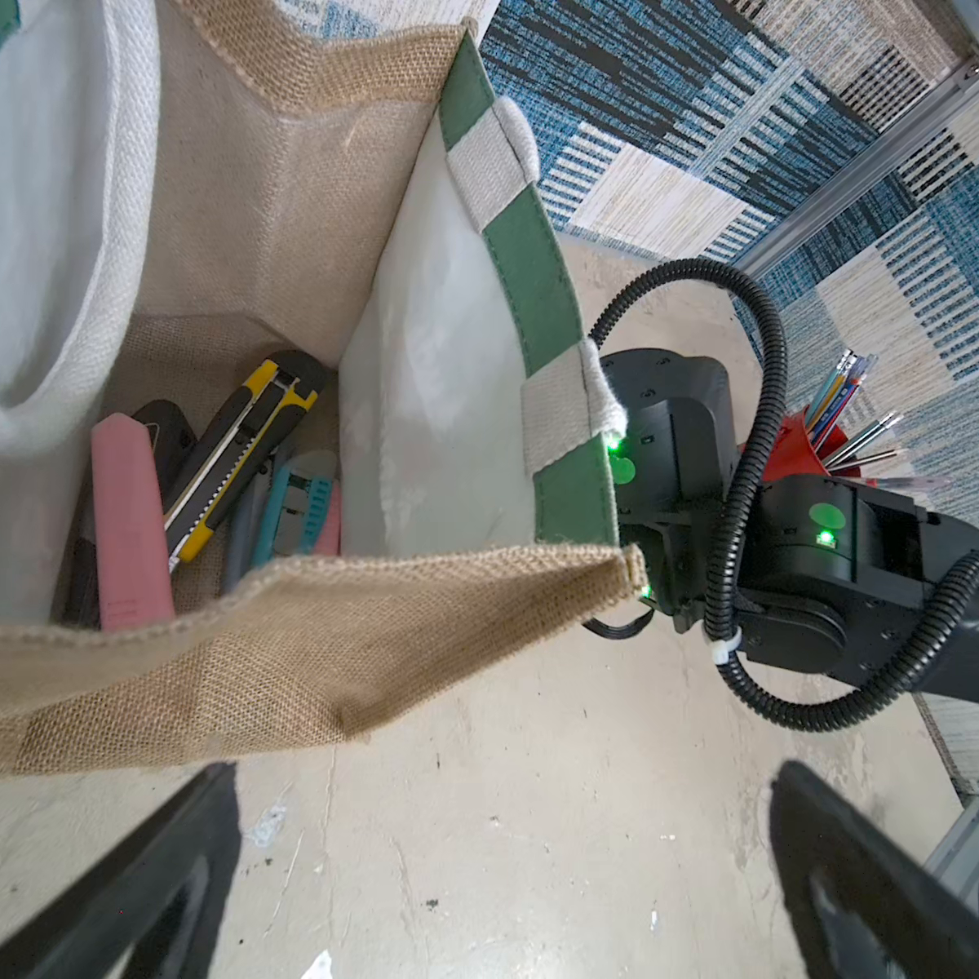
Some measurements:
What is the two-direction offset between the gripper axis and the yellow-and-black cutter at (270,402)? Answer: To center the yellow-and-black cutter at (270,402) on the tool axis, the gripper moves 15 centimetres to the left and 3 centimetres down.
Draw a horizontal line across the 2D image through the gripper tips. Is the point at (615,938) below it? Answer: Yes.
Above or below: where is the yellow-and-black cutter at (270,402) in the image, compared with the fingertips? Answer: The yellow-and-black cutter at (270,402) appears above the fingertips in the image.
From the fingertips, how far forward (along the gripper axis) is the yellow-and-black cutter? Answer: The approach-axis offset between the TCP and the yellow-and-black cutter is 26 centimetres.
